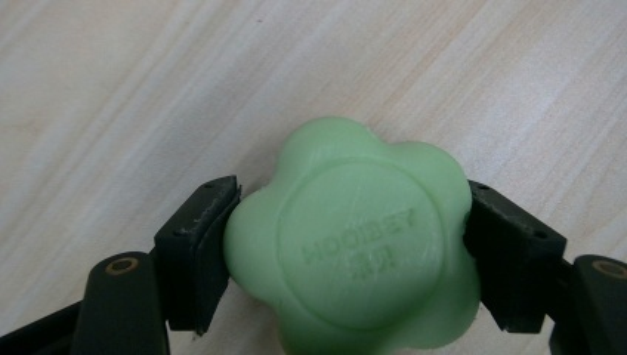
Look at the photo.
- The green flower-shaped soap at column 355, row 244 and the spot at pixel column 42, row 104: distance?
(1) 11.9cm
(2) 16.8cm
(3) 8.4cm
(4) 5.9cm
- 1
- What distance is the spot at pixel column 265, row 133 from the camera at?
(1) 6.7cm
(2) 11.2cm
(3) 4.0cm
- 2
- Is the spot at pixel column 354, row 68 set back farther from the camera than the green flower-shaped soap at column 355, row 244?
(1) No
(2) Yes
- 2
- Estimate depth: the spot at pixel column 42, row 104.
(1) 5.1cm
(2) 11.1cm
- 2
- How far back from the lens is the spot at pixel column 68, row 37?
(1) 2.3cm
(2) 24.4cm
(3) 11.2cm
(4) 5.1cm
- 3
